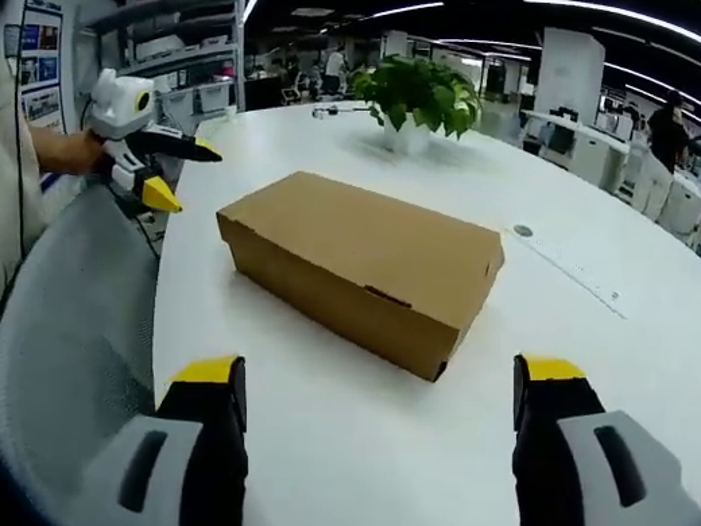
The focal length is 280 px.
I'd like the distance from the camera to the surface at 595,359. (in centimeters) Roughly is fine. 23 cm
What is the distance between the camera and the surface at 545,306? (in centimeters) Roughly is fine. 31 cm
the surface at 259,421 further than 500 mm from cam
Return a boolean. false
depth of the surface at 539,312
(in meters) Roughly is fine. 0.30 m
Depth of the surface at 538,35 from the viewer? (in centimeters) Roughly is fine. 335 cm
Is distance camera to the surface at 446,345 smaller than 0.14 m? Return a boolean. false
